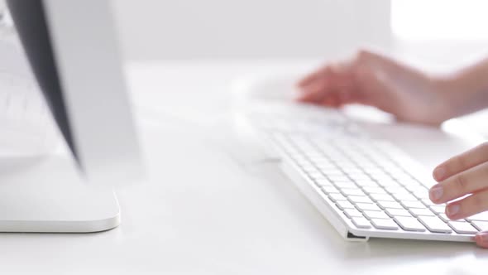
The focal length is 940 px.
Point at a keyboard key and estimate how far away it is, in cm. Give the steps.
Location: (435, 224)
Endpoints: (418, 218), (452, 231)
Span in pixels = sqrt((452 - 418)^2 + (231 - 218)^2) = 36 px
Physical span: about 1.6 cm
Depth = focal length * physical span / span in pixels = 940 * 1.6 / 36 = 41.8 cm
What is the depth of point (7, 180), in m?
0.448
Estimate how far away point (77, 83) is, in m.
0.331
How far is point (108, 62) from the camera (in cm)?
33.3
